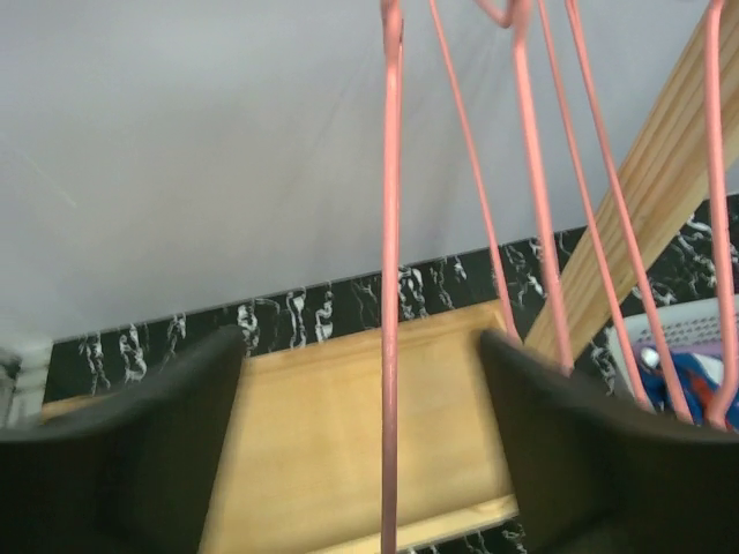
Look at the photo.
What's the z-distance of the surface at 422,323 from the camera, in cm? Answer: 56.6 centimeters
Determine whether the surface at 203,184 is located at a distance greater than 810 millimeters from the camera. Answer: Nope
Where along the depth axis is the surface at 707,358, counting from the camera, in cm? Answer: 48.6 centimeters
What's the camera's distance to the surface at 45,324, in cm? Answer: 59.2 centimeters
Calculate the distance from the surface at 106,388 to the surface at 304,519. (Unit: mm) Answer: 316 millimeters
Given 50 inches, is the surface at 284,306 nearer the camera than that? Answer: Yep
